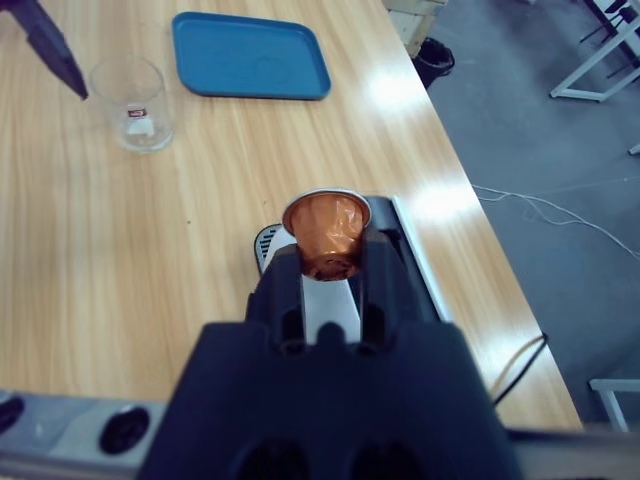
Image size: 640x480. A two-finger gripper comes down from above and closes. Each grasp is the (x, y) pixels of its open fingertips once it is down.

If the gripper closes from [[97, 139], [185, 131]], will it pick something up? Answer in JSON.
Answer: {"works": false, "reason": "slips"}

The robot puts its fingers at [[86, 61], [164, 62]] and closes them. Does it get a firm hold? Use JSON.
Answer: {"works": false, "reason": "misses"}

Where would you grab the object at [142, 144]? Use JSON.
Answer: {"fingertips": [[88, 102], [173, 91]]}

